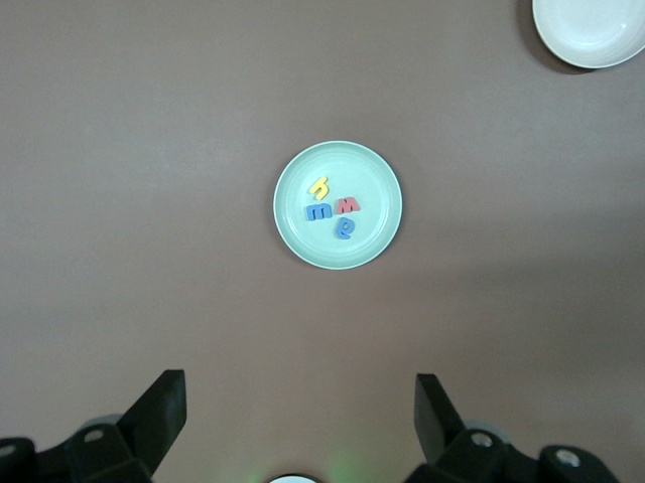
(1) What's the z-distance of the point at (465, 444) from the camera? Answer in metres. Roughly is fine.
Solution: 0.10 metres
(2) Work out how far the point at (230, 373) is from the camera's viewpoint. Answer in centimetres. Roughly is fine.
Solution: 68 centimetres
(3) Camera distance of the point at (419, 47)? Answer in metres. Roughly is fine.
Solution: 0.60 metres
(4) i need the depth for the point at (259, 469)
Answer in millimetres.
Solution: 708 millimetres
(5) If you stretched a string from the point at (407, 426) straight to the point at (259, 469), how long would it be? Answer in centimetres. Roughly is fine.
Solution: 28 centimetres
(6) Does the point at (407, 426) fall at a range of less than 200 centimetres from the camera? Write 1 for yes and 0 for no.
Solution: 1
